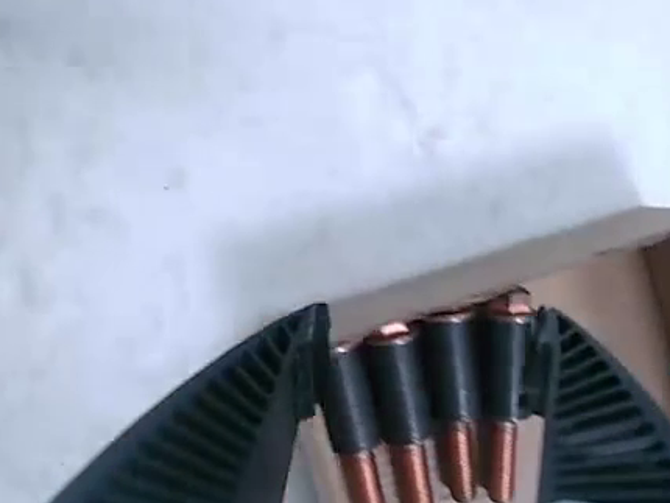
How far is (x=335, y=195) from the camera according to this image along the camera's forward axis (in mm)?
237

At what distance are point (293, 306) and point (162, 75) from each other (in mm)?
86

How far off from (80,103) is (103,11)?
2.9 centimetres

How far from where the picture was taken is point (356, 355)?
0.20 metres

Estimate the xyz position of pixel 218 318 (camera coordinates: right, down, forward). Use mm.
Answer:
(-38, 22, 236)

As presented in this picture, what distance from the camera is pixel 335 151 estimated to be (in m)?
0.24

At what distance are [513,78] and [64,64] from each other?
148 millimetres

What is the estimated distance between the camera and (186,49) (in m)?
0.23

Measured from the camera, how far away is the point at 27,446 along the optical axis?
230 mm

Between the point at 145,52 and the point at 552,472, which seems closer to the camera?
the point at 552,472

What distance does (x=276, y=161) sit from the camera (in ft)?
0.76

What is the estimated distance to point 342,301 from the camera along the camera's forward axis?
0.784 ft

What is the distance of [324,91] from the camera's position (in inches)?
9.18

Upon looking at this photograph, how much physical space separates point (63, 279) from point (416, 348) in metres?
0.11

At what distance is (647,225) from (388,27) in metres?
0.11

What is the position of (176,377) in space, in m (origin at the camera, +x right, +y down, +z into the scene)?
(-0.051, 0.041, 0.235)

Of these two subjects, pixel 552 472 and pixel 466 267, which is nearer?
pixel 552 472

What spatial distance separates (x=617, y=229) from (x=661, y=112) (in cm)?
5.7

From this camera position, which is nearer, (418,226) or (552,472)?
(552,472)

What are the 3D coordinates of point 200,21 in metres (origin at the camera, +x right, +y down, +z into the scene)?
(-0.043, -0.074, 0.225)

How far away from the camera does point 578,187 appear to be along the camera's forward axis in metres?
0.25
